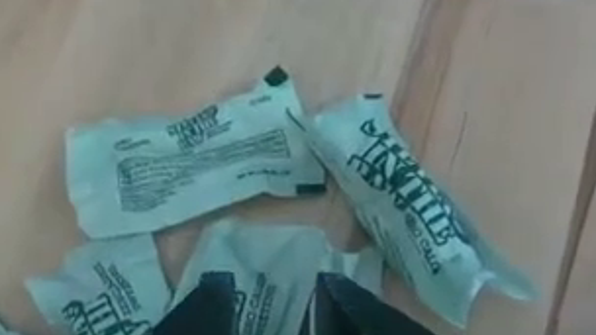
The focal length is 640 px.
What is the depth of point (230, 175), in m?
0.144
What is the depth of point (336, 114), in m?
0.142
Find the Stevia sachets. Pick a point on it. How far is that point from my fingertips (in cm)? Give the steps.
Where the fingertips would meet: at (288, 308), depth ≈ 10.9 cm
Stevia sachets: at (195, 165), depth ≈ 14.6 cm
Ahead = object depth − fingertip depth = 14.6 − 10.9 = 3.7 cm
Right of the fingertips ≈ -1.8 cm
Down from the fingertips ≈ -2.6 cm
Total distance = √(ahead² + right² + down²) = √(3.7² + (-1.8)² + (-2.6)²) = 4.9 cm
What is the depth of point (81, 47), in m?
0.168
